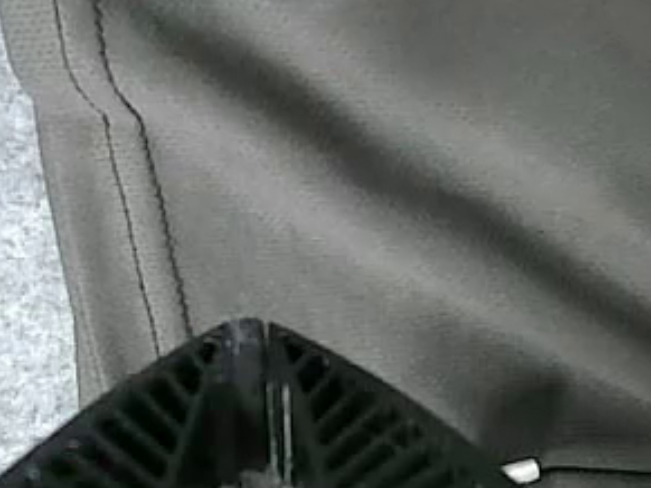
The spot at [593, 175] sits 0.182 m from the camera.
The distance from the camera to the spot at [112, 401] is 0.110 m.
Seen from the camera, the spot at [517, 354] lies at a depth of 0.197 m.
